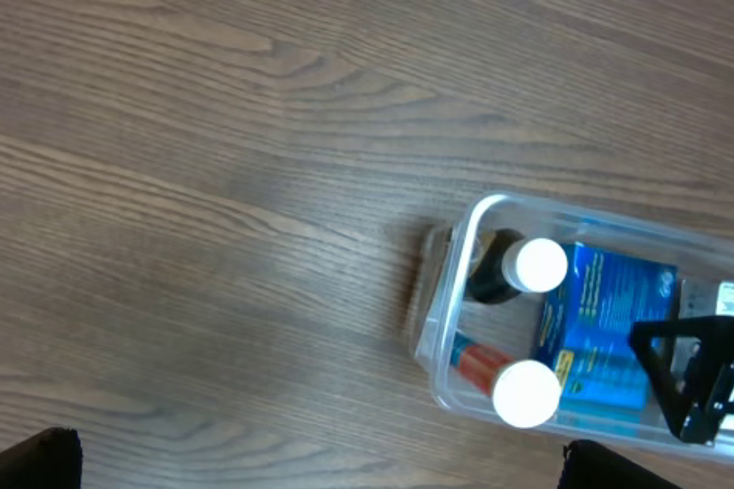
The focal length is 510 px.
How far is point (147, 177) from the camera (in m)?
0.36
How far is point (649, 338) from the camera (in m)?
0.29
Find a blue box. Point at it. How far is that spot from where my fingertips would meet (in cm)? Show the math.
Where the fingertips would meet: pixel (314, 458), depth ≈ 9.5 cm
Blue box: pixel (615, 293), depth ≈ 36.0 cm
Ahead = object depth - fingertip depth = 36.0 - 9.5 = 26.5 cm
Right of the fingertips ≈ 21.4 cm
Down from the fingertips ≈ -2.4 cm
Total distance = sqrt(ahead^2 + right^2 + down^2) = sqrt(26.5^2 + 21.4^2 + (-2.4)^2) = 34.1 cm
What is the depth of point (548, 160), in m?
0.39
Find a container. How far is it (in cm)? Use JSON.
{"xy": [708, 257], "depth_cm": 33.4}
